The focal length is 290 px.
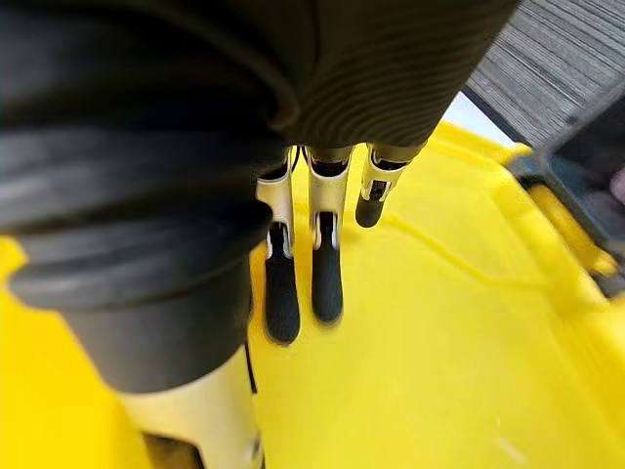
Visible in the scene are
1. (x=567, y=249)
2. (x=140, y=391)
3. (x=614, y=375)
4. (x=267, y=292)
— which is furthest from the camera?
(x=567, y=249)

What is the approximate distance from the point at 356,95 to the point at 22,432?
15.0 centimetres

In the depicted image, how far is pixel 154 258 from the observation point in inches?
1.93

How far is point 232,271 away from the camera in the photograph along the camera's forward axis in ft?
0.200

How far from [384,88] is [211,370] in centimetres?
7.5

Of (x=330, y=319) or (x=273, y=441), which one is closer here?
(x=273, y=441)

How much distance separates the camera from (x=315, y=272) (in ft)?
0.505

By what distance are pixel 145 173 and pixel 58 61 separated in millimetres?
16

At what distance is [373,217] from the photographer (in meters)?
0.154

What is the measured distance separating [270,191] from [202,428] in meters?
0.095

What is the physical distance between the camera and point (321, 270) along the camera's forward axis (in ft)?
0.486

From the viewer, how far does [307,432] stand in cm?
12.3

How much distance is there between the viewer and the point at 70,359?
0.116 metres

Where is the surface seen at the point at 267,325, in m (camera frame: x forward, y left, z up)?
(0.138, 0.017, -0.037)

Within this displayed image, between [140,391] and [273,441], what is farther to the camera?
[273,441]

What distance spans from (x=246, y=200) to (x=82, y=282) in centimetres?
3.1

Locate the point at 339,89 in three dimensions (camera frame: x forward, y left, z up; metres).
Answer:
(0.067, -0.008, 0.036)

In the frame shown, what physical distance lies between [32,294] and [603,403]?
10.86 inches

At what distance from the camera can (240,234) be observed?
0.057 m

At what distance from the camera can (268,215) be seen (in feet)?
0.215

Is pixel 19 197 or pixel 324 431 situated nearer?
pixel 19 197

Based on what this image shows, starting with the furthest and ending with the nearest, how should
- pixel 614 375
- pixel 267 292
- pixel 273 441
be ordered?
pixel 614 375, pixel 267 292, pixel 273 441

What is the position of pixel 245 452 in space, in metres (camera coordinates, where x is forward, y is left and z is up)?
(0.082, 0.016, -0.057)
